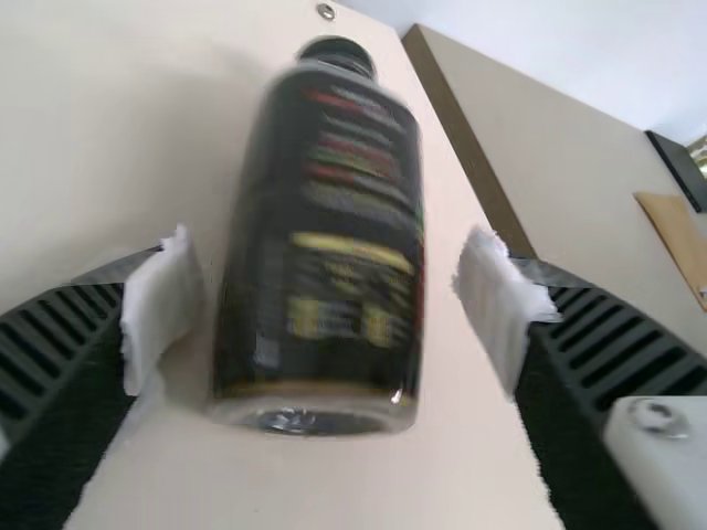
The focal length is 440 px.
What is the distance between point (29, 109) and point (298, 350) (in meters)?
0.136

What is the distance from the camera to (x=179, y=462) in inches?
5.10

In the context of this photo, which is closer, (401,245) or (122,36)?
(401,245)

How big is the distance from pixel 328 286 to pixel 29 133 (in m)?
0.124

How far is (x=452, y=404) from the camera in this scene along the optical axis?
20.5 cm

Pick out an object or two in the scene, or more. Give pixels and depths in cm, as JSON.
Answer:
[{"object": "coffee bottle", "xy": [320, 243], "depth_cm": 9.9}]

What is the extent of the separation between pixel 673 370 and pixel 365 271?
2.41 inches

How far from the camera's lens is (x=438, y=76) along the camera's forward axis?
40.5cm

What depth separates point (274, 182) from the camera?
0.099 m

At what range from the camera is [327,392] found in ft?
0.308

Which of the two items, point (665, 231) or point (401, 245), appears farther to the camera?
point (665, 231)

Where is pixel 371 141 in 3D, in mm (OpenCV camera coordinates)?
(4, -31, 108)

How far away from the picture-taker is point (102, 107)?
0.166 metres

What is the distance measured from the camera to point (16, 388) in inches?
2.57

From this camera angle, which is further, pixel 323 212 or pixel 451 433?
pixel 451 433

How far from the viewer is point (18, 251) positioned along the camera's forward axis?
0.128 m

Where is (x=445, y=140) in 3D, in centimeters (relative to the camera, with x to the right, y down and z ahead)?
(6.7, -9.1, 31.9)

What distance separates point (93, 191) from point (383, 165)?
0.107 m
